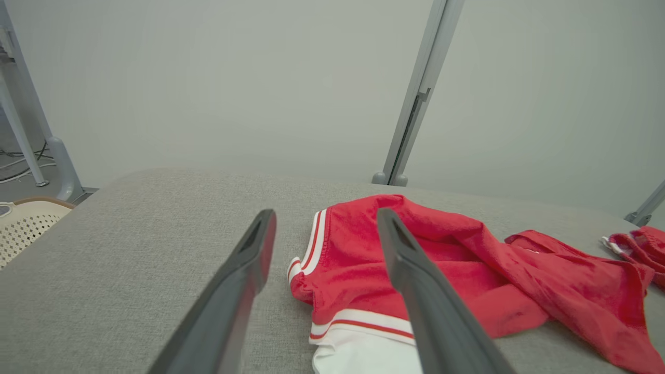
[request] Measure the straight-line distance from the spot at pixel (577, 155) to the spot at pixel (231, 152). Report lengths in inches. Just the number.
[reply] 41.5
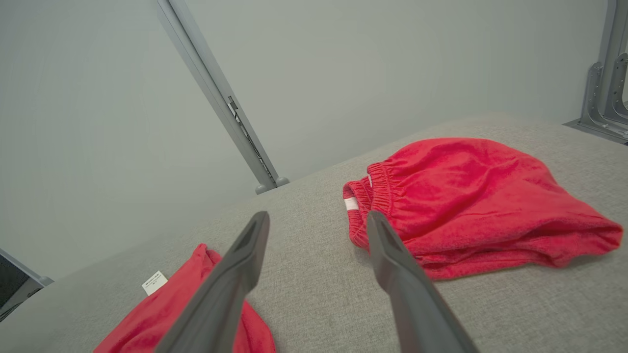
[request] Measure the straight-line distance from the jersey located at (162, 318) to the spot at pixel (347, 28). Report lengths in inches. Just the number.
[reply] 24.6
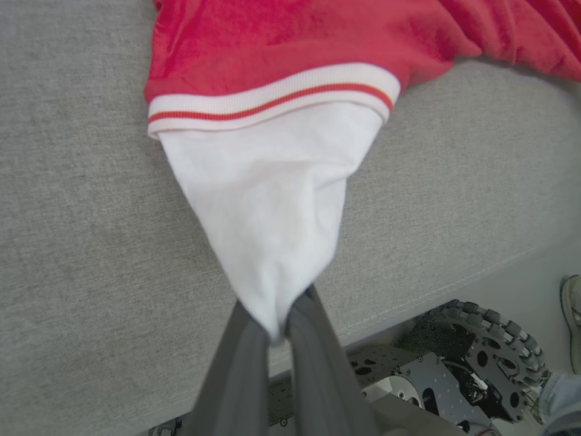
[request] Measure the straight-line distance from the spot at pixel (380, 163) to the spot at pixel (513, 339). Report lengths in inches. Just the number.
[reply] 17.4
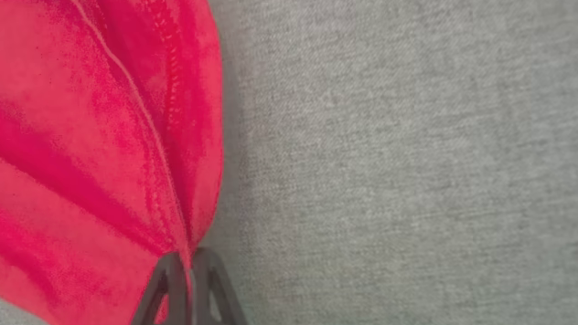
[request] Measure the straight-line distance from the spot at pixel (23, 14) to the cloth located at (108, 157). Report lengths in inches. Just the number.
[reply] 2.3
